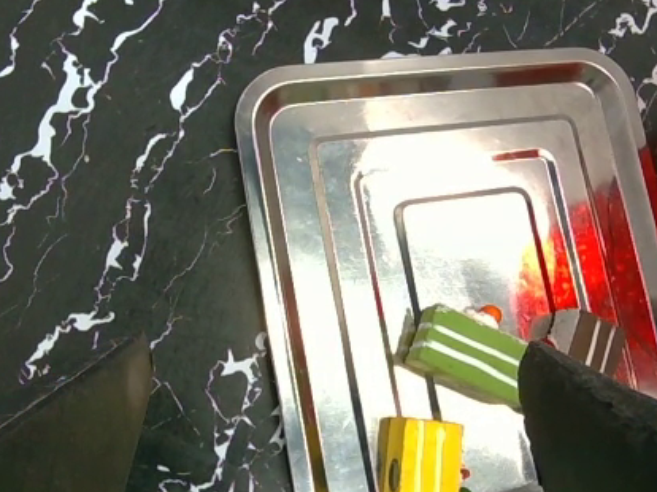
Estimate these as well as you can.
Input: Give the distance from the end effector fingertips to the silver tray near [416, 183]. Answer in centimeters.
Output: 23.9
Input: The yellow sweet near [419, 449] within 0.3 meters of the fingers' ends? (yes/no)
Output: yes
